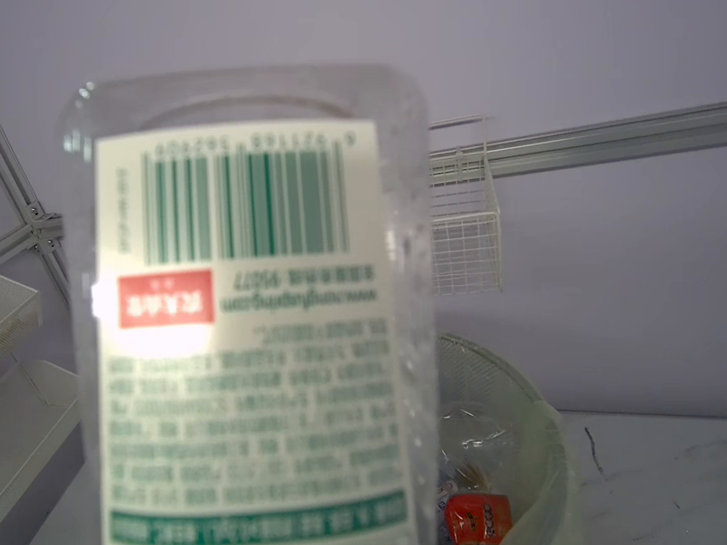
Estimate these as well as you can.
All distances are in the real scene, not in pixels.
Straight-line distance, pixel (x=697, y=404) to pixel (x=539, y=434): 475 mm.
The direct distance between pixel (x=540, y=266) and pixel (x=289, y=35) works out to 425 mm.
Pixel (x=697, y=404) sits 710 mm from the camera.
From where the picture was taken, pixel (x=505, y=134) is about 543 mm away.
